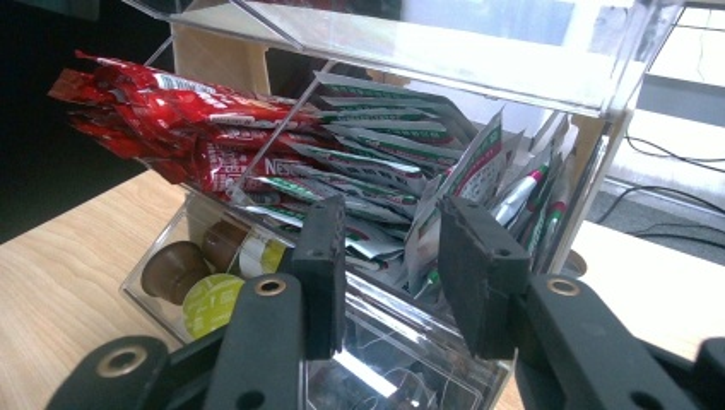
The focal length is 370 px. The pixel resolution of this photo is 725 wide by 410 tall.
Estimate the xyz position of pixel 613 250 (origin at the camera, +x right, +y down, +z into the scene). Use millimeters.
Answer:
(283, 52, 415)

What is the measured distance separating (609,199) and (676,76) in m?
0.588

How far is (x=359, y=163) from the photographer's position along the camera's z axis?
171 millimetres

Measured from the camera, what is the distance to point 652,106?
59.58 inches

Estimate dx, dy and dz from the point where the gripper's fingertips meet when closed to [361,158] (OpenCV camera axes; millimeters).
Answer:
(-9, -28, 56)

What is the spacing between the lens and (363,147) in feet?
0.628

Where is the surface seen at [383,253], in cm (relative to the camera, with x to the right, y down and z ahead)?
(0.8, 1.8, 13.8)

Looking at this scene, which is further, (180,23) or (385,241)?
(180,23)

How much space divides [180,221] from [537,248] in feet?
0.901

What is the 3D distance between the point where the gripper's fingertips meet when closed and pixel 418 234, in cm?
2.6

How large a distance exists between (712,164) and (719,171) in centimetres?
5.2

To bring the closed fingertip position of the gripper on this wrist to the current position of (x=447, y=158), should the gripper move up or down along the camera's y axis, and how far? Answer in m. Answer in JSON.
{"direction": "up", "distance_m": 0.028}

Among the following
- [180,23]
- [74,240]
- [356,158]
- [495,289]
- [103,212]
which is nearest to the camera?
[495,289]

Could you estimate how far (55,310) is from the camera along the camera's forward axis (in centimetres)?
36.4

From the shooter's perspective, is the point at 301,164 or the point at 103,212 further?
the point at 103,212

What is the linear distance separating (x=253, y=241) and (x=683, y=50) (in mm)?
1977

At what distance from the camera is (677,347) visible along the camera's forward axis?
1.066 feet

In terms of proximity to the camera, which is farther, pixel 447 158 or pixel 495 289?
pixel 447 158

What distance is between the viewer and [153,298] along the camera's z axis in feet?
0.930

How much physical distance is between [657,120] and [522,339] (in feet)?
8.383

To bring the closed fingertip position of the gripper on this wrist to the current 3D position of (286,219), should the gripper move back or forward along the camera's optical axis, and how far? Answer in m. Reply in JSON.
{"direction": "forward", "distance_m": 0.048}

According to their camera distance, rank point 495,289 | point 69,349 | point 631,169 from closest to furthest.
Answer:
point 495,289
point 69,349
point 631,169

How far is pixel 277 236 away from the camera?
15.1cm

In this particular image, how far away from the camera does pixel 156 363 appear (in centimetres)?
5.4

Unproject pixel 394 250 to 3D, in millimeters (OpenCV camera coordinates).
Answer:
(12, 17, 141)

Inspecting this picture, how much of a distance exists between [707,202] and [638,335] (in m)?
1.630

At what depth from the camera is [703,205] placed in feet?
4.833
